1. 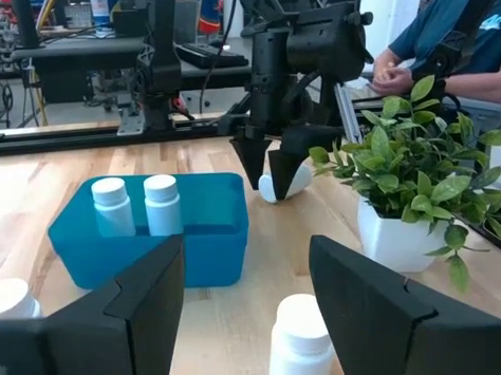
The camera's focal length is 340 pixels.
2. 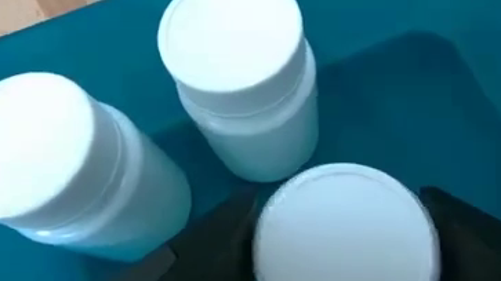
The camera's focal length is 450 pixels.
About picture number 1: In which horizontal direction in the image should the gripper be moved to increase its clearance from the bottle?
right
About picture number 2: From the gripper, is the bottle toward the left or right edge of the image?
left
